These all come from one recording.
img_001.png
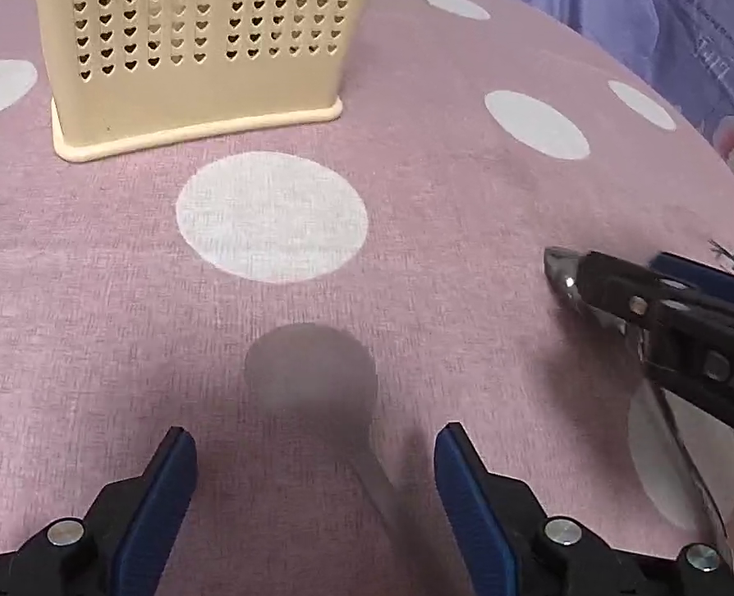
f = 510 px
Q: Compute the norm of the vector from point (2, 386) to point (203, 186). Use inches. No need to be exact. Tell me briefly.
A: I'd say 4in.
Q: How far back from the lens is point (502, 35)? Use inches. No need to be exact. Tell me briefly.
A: The depth is 15in.
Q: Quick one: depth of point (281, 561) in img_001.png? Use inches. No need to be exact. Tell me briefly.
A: The depth is 4in.
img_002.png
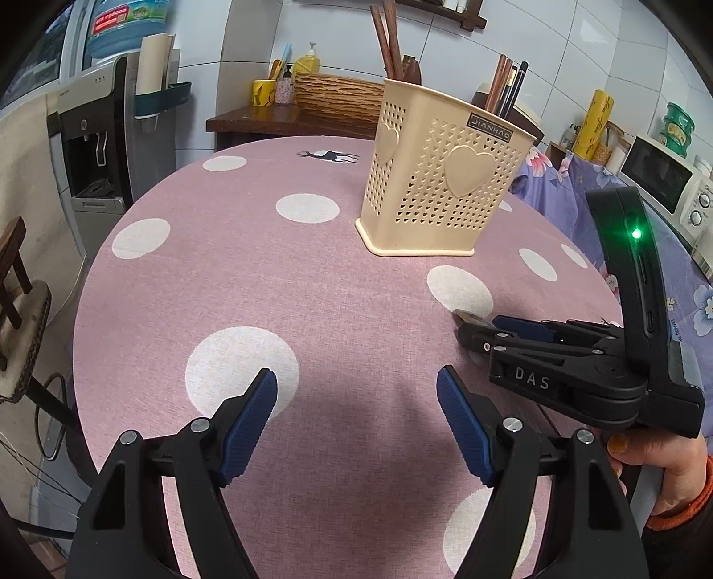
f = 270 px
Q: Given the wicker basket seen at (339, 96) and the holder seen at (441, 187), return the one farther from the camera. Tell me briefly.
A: Probably the wicker basket.
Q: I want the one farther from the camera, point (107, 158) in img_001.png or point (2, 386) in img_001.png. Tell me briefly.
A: The farther one is point (107, 158) in img_001.png.
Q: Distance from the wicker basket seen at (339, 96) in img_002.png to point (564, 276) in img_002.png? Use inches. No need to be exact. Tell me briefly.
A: My estimate is 26in.
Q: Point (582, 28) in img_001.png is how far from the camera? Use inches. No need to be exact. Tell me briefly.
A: The camera is 23in from point (582, 28) in img_001.png.
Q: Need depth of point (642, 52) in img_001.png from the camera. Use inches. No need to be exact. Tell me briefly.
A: Somewhere near 27in.
